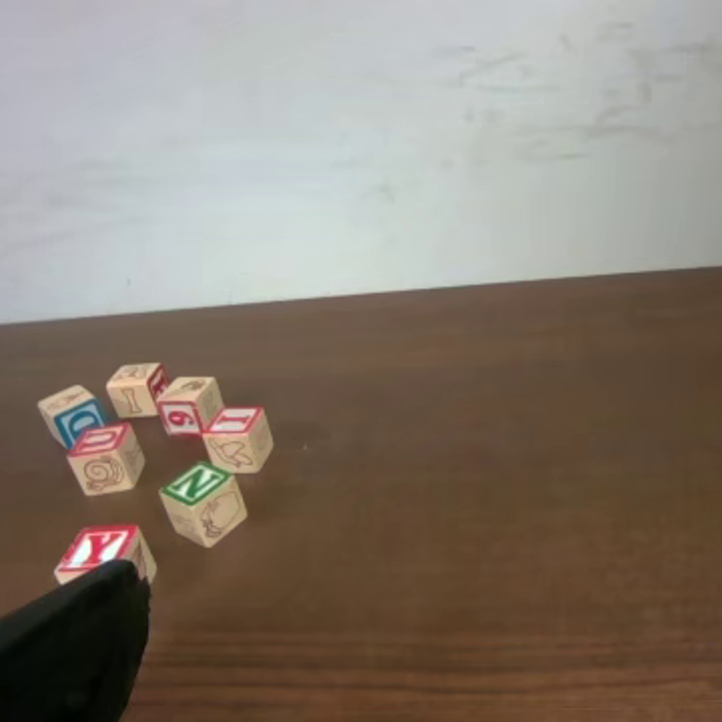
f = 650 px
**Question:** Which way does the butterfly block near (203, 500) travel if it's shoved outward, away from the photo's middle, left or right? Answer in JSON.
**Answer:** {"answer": "left"}

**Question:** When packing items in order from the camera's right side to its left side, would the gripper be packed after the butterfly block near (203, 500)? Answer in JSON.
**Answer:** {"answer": "no"}

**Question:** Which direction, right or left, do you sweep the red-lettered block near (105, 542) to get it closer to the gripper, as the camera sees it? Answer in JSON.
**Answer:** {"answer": "right"}

